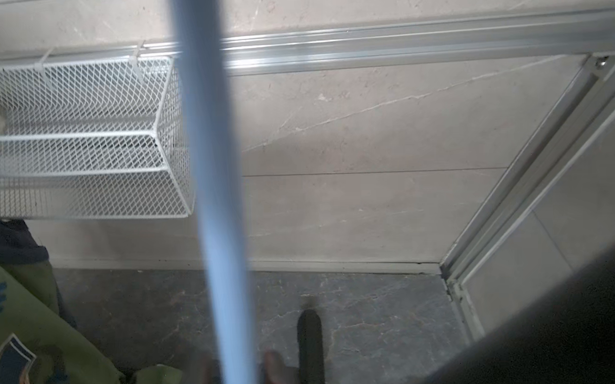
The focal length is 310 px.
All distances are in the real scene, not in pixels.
If I drew a straight line from the spot at (218, 280) to the spot at (387, 216), how long would it be? Use a full sentence. From the spot at (218, 280) to the spot at (387, 216) it is 0.515m.
Tell me how far into the scene the spot at (160, 278) sits, measured from the camera. Use a full sentence. From the look of it, the spot at (160, 278) is 0.585m from the camera.
Now determine: the spot at (441, 146) or the spot at (94, 272), which is farther from the camera? Use a full sentence. Measured from the camera, the farther of the spot at (441, 146) and the spot at (94, 272) is the spot at (94, 272).
